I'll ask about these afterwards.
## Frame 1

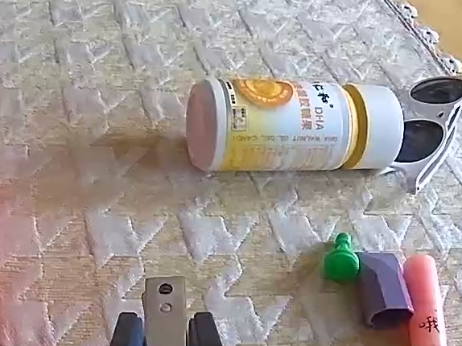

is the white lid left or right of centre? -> Right.
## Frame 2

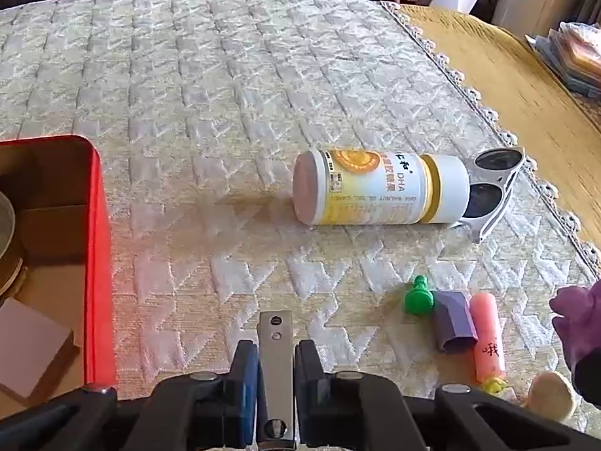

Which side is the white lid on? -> Right.
